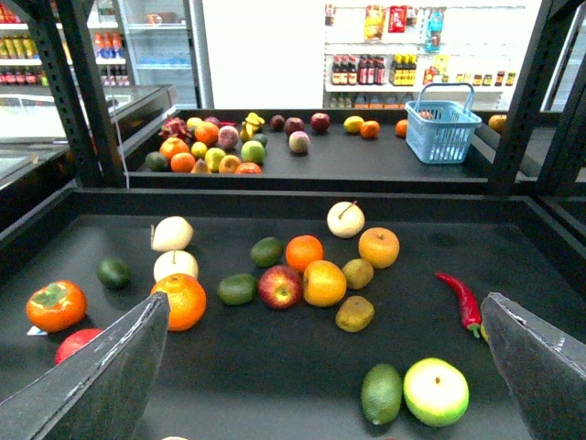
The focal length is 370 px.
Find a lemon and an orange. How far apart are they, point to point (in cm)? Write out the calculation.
Lemon: pixel (352, 124), depth ≈ 170.8 cm
Orange: pixel (186, 293), depth ≈ 61.9 cm
Offset across the image ≈ 74.7 cm
Depth offset = 170.8 - 61.9 = 108.9 cm
Distance = √(offset across the image² + depth offset²) = √(74.7² + 108.9²) = 132.1 cm
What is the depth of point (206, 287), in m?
0.759
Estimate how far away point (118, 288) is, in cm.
74.0
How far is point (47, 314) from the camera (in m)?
0.607
